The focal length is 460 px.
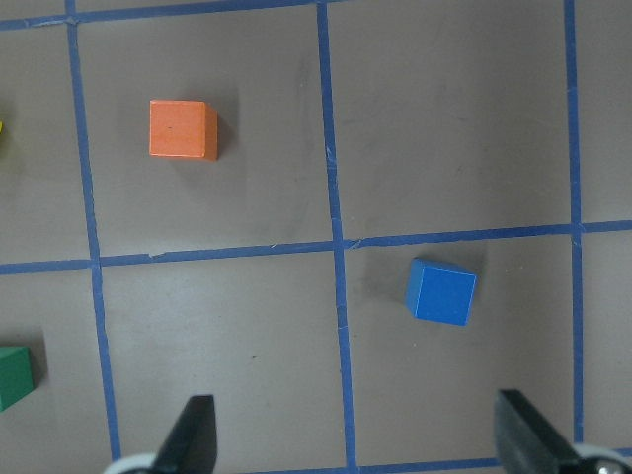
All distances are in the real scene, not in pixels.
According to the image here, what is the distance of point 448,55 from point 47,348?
19.56 inches

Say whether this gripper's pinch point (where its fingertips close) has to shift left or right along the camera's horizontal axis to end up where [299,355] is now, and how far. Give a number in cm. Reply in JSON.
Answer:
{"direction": "left", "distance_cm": 3.0}

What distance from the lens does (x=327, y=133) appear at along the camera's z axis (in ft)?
1.47

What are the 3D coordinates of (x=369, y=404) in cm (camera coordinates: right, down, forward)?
(5.3, 17.2, 47.3)

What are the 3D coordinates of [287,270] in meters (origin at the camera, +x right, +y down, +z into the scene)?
(-0.030, 0.033, 0.461)

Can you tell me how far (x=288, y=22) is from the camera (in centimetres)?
44.0

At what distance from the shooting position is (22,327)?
0.47 meters

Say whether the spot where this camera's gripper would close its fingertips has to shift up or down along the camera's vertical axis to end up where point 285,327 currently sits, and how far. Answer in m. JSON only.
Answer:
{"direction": "down", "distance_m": 0.034}

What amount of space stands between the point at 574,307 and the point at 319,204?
276mm

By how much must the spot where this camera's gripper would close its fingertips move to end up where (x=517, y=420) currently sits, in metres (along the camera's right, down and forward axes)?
(0.044, -0.007, -0.033)

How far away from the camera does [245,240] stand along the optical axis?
45.9 centimetres

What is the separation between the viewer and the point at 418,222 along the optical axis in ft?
1.49

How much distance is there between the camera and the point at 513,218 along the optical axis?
17.87 inches

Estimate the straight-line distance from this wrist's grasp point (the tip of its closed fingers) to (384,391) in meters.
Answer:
0.33

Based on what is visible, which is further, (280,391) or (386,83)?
(280,391)

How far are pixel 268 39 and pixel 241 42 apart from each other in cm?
2.6

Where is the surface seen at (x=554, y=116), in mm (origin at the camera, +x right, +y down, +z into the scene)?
(229, -117, 444)

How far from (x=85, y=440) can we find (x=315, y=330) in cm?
26.9

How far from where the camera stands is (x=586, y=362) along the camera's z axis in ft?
1.53

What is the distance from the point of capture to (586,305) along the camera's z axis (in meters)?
0.46

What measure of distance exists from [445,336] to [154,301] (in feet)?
0.97

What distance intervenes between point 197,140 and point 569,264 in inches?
14.86

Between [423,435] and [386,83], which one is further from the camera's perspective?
[423,435]

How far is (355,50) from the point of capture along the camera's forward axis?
44.1cm
